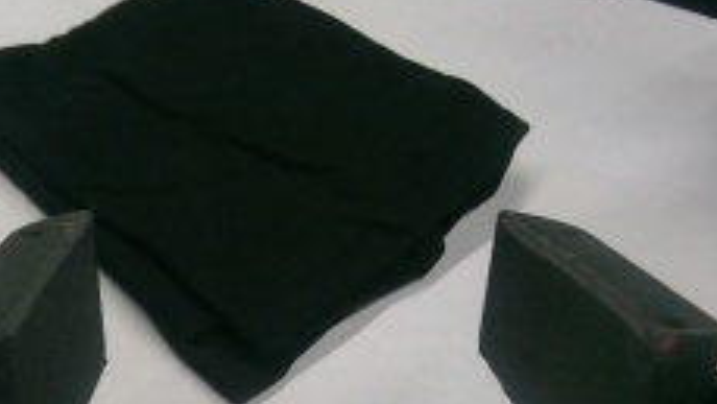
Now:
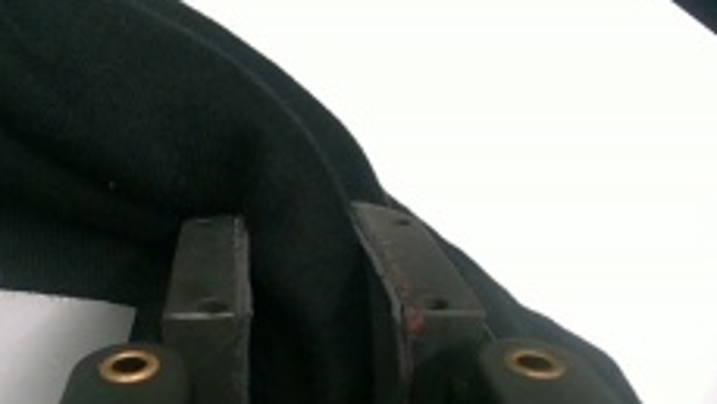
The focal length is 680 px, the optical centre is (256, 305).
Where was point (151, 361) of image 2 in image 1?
on the gripper
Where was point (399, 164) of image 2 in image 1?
hidden
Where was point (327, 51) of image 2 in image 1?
hidden
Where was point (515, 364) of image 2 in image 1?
on the gripper
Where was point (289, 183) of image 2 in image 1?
moved
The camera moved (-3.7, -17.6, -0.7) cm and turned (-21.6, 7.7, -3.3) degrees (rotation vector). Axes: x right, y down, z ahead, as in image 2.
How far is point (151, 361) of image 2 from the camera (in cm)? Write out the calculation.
Same point in image 1: it moves with the camera, so can't triangulate
Depth by eye ≈ 7.6 cm
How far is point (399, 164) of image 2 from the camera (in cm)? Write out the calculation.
Same point in image 1: hidden, so can't triangulate
Depth by eye ≈ 28.1 cm
